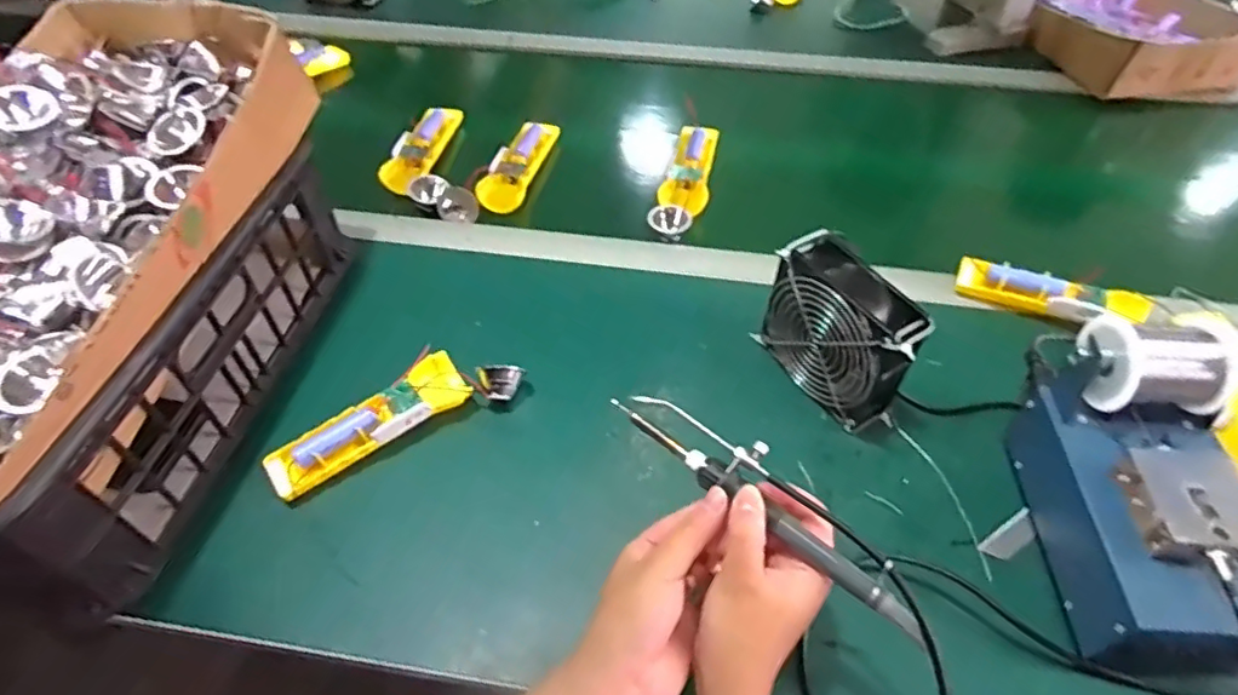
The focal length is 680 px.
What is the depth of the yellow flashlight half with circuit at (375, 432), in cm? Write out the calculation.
Opposite edges: (269, 483), (518, 366)
Physical span across the line of sight ≈ 22.9 cm
Apparent span = √((518 − 269)² + (483 − 366)²) = 275 px
Depth = focal length × physical span ÷ apparent span = 680 × 22.9 ÷ 275 = 56.6 cm
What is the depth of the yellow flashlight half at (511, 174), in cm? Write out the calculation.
Opposite edges: (538, 122), (489, 212)
Physical span across the line of sight ≈ 12.0 cm
Apparent span = √((538 − 489)² + (212 − 122)²) = 102 px
Depth = focal length × physical span ÷ apparent span = 680 × 12.0 ÷ 102 = 80.0 cm
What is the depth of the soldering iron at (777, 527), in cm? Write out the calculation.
Opposite edges: (613, 399), (922, 634)
Physical span across the line of sight ≈ 22.3 cm
Apparent span = √((922 − 613)² + (634 − 399)²) = 388 px
Depth = focal length × physical span ÷ apparent span = 680 × 22.3 ÷ 388 = 39.1 cm
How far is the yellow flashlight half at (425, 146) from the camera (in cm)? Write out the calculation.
Opposite edges: (450, 108), (393, 193)
Physical span across the line of sight ≈ 12.4 cm
Apparent span = √((450 − 393)² + (193 − 108)²) = 102 px
Depth = focal length × physical span ÷ apparent span = 680 × 12.4 ÷ 102 = 82.7 cm
